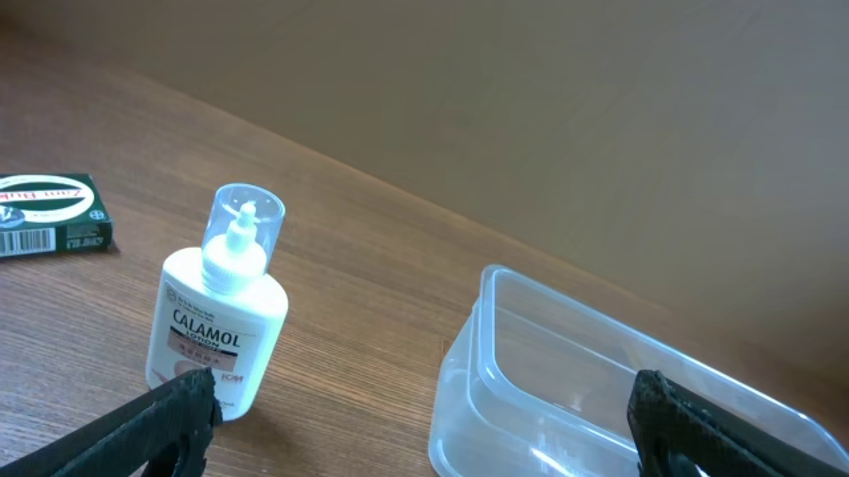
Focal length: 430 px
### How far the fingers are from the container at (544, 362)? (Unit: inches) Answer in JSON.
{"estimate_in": 11.8}

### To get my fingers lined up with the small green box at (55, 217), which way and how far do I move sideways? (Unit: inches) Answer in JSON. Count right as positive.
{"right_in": -9.5}

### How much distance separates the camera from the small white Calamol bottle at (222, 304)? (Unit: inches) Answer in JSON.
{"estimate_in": 7.6}

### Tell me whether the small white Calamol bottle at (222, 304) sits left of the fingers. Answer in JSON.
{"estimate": true}

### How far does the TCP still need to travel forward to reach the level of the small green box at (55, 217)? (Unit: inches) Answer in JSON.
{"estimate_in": 7.2}

